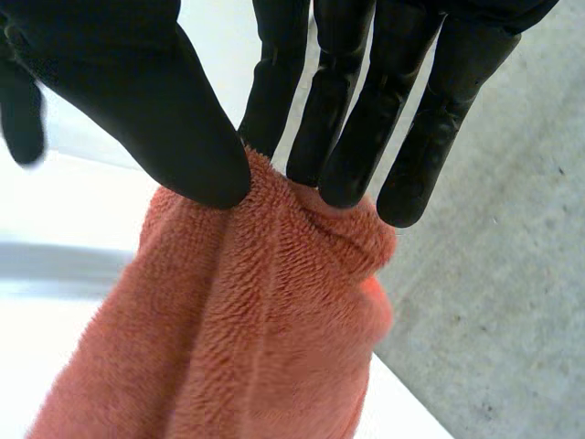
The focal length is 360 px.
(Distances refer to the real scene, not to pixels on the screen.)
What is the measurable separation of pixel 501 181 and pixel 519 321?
21.8 centimetres

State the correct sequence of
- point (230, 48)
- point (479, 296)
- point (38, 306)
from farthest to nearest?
point (230, 48) → point (479, 296) → point (38, 306)

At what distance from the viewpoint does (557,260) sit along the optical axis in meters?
0.518

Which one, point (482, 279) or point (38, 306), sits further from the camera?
point (482, 279)

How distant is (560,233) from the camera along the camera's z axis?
519mm

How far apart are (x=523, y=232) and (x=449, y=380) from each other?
0.265 meters

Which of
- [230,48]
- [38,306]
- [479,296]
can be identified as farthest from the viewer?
[230,48]

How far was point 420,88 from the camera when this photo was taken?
2.260 ft

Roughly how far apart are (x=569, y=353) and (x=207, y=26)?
90.2 centimetres

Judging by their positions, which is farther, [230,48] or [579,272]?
[230,48]

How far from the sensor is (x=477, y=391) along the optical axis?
558 millimetres

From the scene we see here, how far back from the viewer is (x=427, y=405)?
60.1 centimetres

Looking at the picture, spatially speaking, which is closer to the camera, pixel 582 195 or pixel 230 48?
pixel 582 195

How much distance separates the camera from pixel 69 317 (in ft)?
1.369

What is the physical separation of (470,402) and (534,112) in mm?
468

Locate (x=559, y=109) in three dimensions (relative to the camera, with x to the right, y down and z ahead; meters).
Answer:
(0.410, -0.163, 0.541)

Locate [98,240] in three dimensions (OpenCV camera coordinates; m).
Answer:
(-0.300, 0.037, 0.562)

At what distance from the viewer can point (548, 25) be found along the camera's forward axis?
56.8cm

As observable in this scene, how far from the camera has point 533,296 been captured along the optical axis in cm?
52.9

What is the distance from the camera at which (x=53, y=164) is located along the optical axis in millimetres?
669

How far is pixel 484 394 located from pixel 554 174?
1.155 ft

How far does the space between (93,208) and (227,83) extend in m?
0.462

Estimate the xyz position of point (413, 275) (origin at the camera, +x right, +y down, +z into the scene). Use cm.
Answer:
(22.4, 10.7, 64.8)
